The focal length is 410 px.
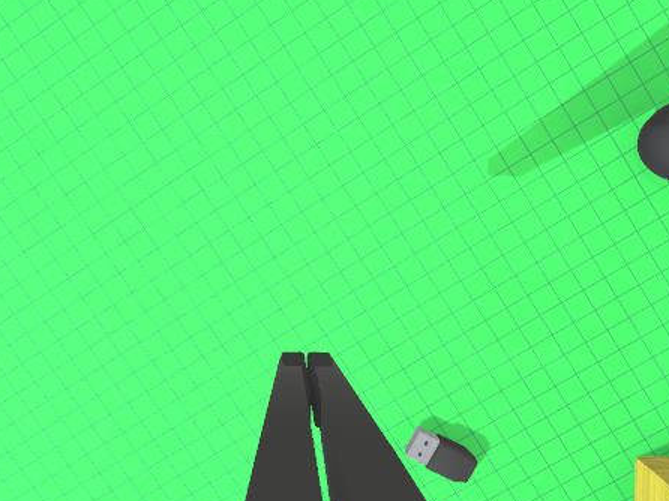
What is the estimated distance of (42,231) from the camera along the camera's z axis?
0.204 meters

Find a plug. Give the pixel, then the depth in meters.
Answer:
(441,455), 0.237 meters

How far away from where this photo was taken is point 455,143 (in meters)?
0.216

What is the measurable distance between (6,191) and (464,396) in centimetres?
27.1

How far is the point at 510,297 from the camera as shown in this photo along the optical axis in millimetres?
235

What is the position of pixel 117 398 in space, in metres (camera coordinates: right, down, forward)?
(-0.122, 0.082, 0.226)

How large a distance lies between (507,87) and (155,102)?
181 mm

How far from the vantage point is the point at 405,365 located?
237 mm

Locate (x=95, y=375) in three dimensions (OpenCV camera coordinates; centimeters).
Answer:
(-13.4, 6.9, 22.2)

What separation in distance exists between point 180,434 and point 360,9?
0.812 feet

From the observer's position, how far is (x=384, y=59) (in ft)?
0.672

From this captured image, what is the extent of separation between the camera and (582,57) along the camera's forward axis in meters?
0.214

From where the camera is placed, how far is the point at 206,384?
0.229 metres

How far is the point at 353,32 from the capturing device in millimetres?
201
